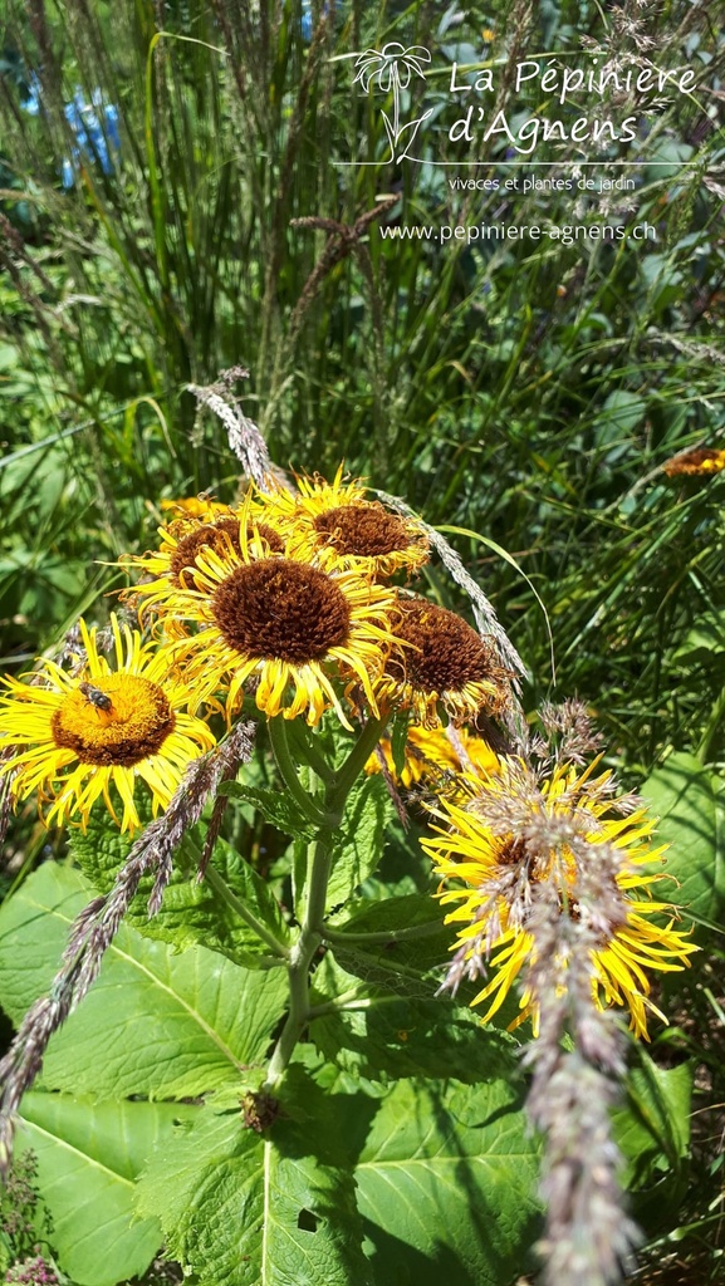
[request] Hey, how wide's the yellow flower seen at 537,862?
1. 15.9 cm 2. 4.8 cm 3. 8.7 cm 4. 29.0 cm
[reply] 3
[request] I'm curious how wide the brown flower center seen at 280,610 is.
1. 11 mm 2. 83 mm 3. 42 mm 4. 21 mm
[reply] 3
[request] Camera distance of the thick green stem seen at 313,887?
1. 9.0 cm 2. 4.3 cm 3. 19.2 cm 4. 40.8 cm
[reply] 4
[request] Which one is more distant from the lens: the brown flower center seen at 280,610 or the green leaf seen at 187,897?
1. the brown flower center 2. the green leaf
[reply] 2
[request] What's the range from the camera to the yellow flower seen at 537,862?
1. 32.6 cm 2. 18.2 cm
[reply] 1
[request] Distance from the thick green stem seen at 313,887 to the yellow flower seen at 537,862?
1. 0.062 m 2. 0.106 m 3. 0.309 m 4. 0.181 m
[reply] 2
